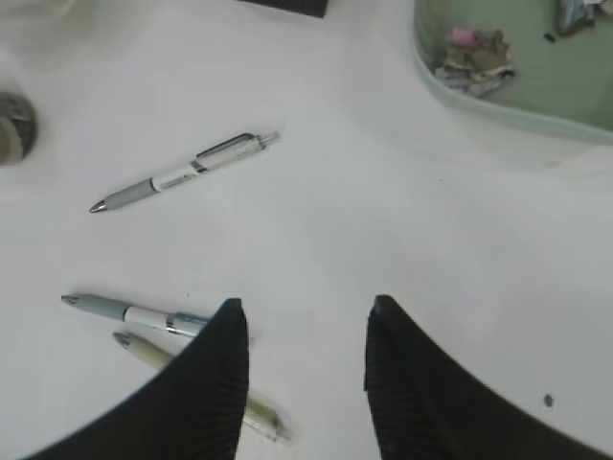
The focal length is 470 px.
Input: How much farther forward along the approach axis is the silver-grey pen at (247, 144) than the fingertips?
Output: 21.1 cm
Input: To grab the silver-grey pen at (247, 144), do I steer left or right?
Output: left
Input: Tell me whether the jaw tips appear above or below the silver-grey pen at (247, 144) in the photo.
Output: below
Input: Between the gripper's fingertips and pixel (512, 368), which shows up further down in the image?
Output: pixel (512, 368)
